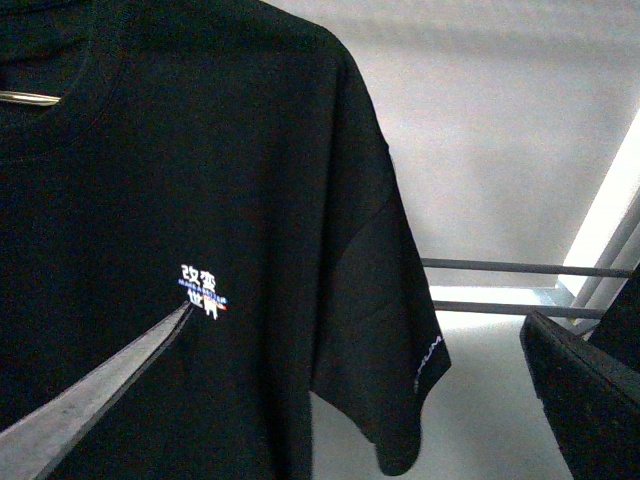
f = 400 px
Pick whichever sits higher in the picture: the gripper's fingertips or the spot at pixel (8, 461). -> the gripper's fingertips
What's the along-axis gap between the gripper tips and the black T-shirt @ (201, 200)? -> ~6.5 in
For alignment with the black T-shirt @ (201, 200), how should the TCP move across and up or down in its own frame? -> left 3.5 in, down 1.6 in
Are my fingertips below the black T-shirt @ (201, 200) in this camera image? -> yes
